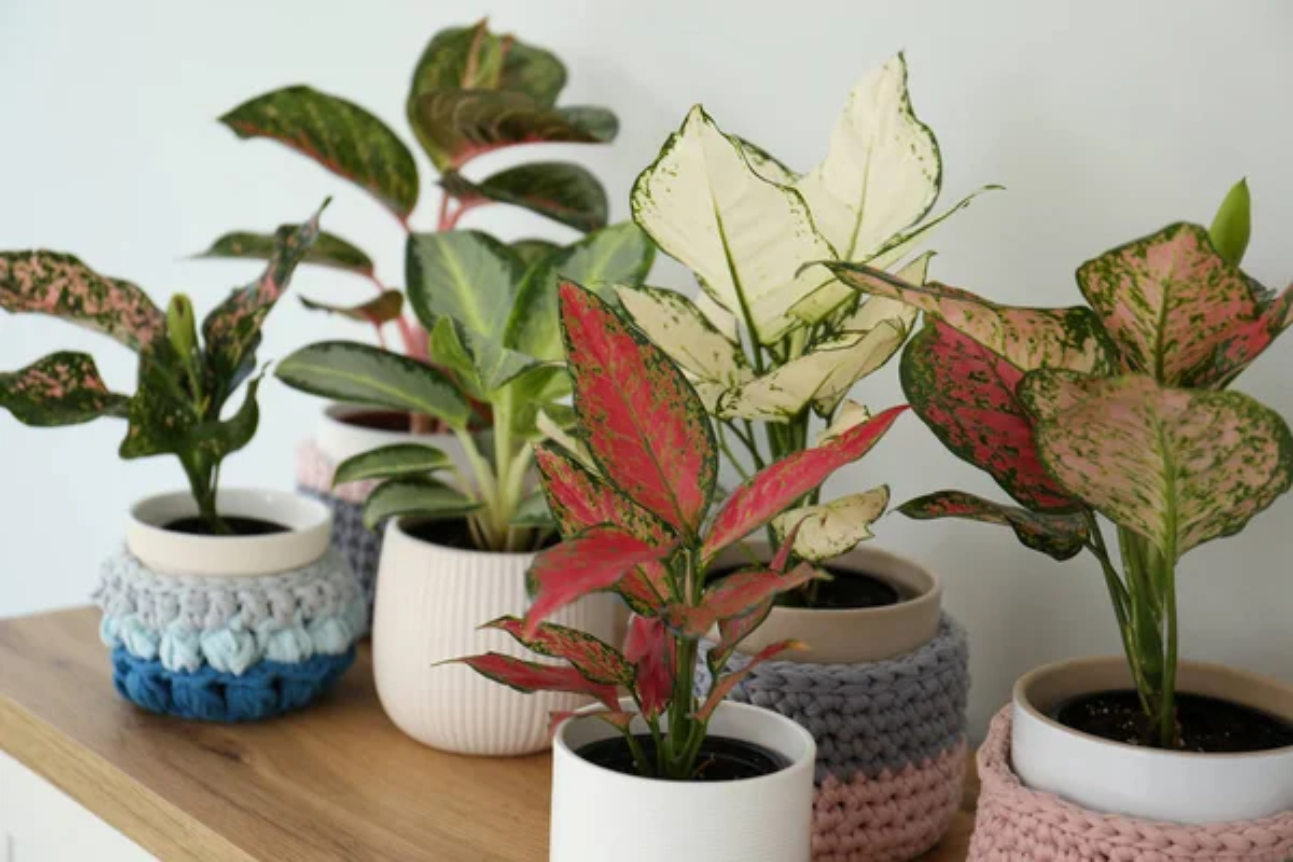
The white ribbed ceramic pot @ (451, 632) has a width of 0.5 feet.
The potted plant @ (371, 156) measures 0.8 feet across.
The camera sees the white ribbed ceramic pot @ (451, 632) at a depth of 4.5 feet.
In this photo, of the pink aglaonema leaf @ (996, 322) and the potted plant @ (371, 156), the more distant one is the potted plant.
